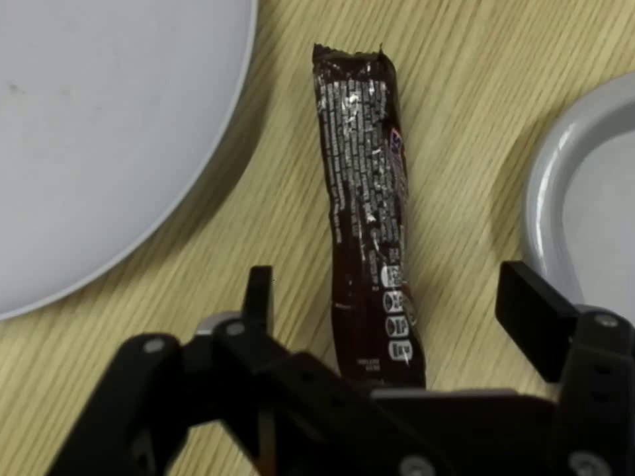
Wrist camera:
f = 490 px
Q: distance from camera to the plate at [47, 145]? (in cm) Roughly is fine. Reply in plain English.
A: It's roughly 20 centimetres from the lens.
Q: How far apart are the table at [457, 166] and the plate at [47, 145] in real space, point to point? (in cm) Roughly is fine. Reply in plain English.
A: Estimated: 17 centimetres.
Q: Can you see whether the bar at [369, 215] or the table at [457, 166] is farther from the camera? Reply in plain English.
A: It would be the table.
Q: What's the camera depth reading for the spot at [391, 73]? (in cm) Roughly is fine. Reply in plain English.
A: Maybe 18 centimetres.
